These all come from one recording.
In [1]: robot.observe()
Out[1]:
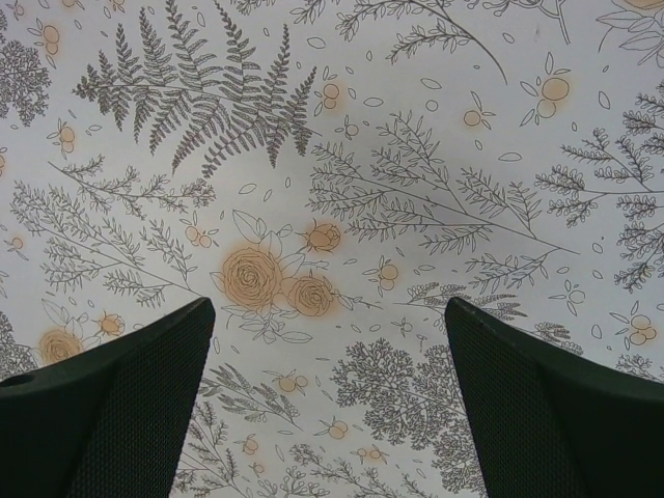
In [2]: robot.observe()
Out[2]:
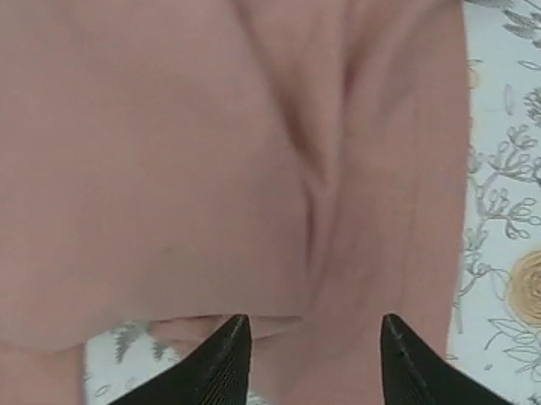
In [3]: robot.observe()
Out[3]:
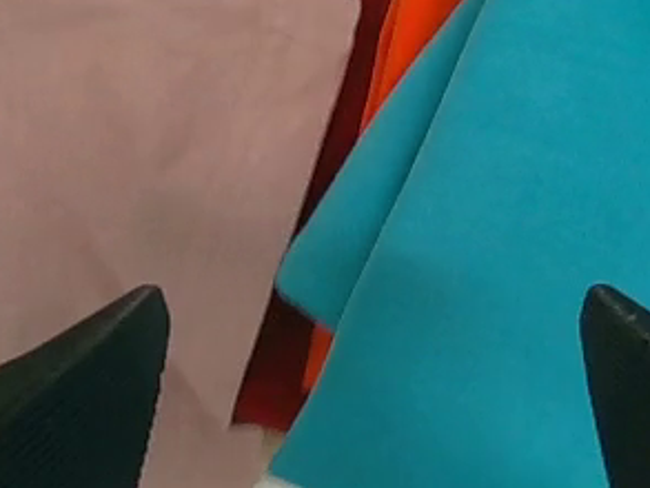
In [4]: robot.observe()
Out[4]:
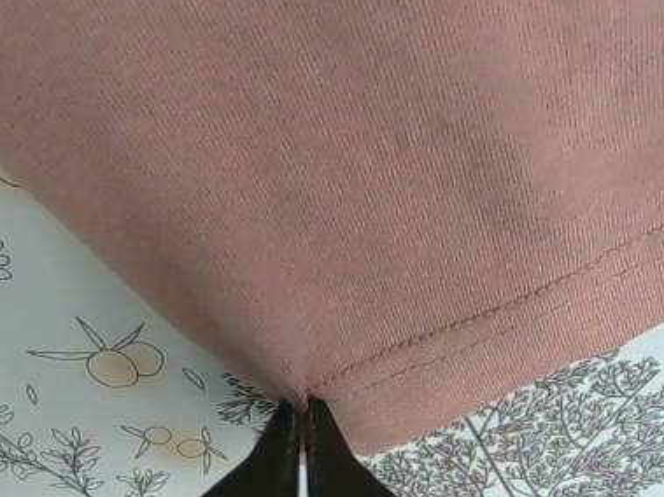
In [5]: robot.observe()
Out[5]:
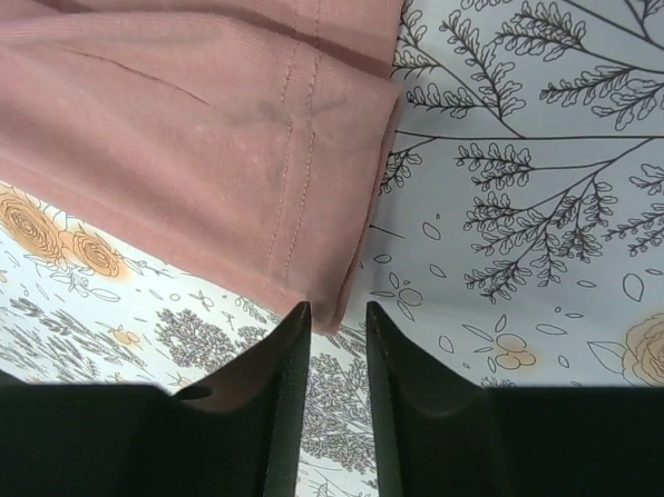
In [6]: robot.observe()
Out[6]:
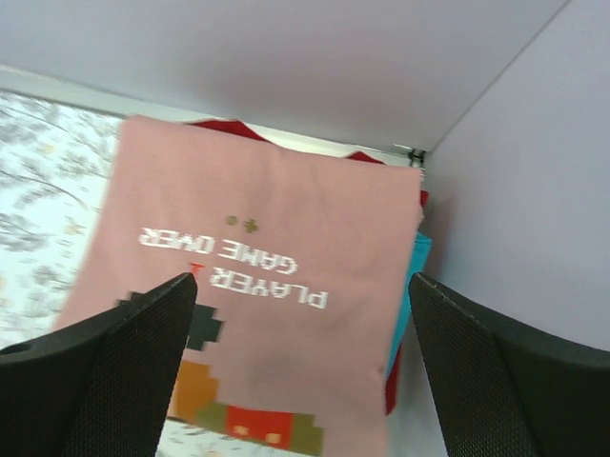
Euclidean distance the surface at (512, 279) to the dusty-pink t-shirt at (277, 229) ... 6 inches
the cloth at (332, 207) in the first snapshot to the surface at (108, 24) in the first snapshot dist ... 7 inches
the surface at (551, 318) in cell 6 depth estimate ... 7 inches
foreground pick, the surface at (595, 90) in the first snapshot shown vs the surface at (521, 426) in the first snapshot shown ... The surface at (521, 426) in the first snapshot shown
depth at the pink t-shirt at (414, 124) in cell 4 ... 4 inches
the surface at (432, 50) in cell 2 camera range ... 11 inches
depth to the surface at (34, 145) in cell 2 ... 12 inches
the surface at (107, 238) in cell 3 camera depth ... 10 inches
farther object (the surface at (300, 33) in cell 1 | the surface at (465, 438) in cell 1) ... The surface at (465, 438) in cell 1
